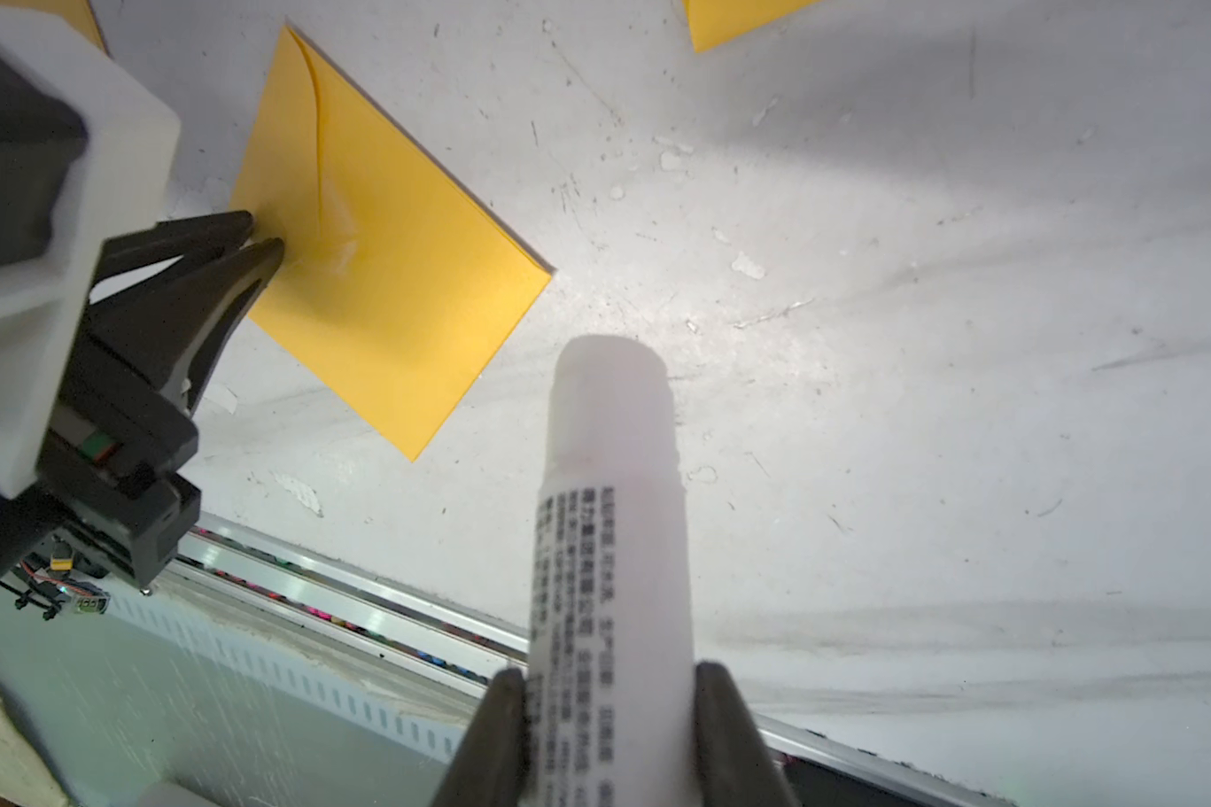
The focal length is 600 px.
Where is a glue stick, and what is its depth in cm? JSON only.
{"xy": [611, 802], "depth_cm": 6.7}
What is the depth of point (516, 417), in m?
0.226
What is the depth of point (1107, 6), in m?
0.127
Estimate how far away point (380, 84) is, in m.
0.185
